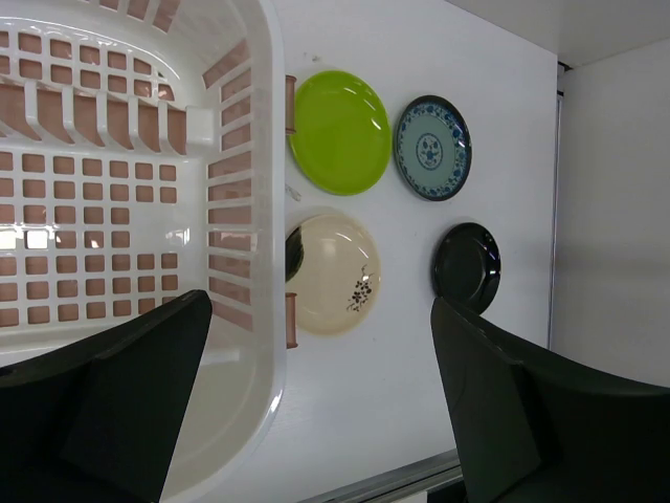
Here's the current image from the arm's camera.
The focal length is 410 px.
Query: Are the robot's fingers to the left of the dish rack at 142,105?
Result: Nope
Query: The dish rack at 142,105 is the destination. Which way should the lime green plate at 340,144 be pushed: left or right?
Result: Left
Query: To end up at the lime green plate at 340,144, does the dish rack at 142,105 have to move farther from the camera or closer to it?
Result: Farther
